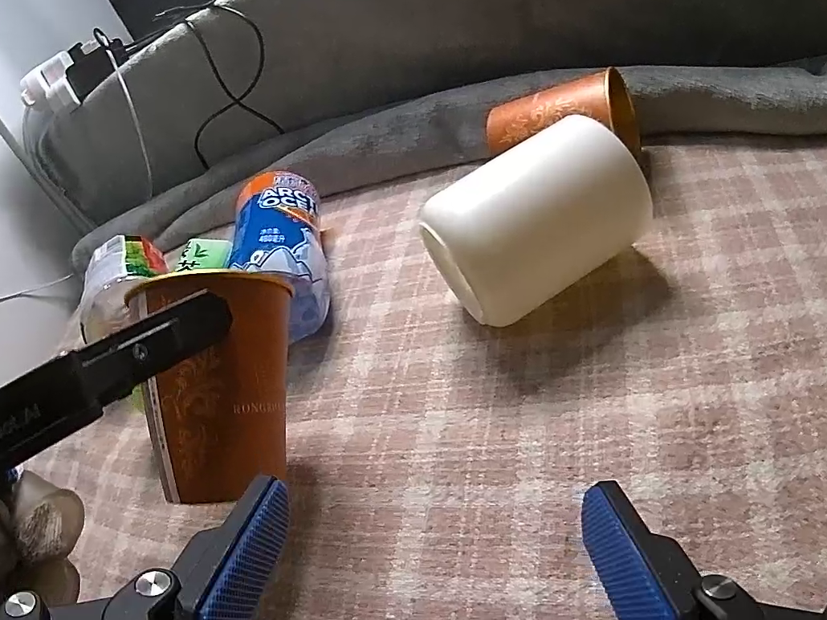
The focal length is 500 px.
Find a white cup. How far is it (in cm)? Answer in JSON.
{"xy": [564, 199], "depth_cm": 19.5}
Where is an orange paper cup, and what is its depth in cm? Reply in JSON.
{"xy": [604, 98], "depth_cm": 22.7}
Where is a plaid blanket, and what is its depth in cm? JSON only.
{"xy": [796, 381], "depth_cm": 16.5}
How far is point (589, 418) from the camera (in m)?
0.195
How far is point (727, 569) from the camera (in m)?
0.137
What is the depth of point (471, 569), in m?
0.173
